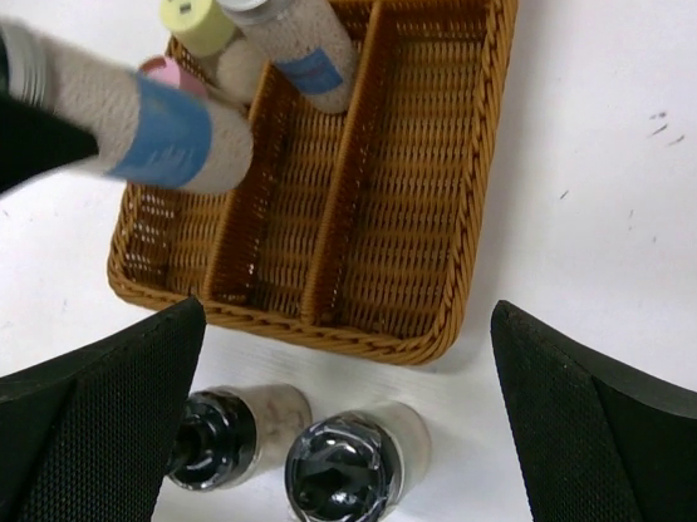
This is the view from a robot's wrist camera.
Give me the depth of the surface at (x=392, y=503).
Approximately 11 inches.
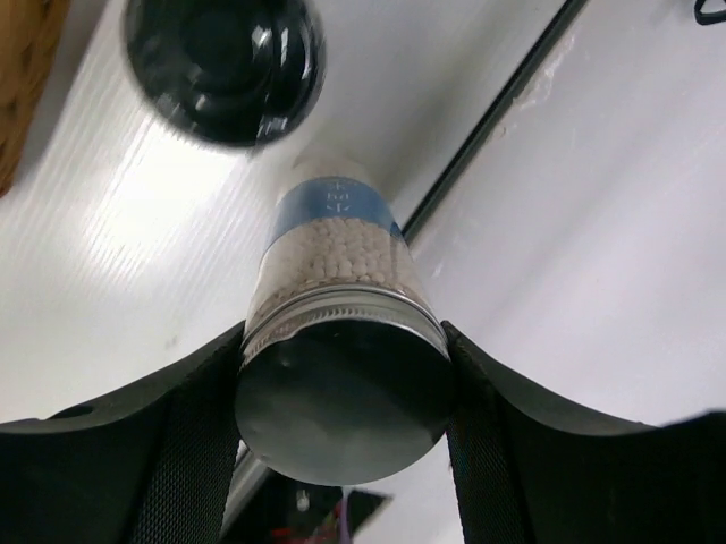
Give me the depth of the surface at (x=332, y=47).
Approximately 9 inches.
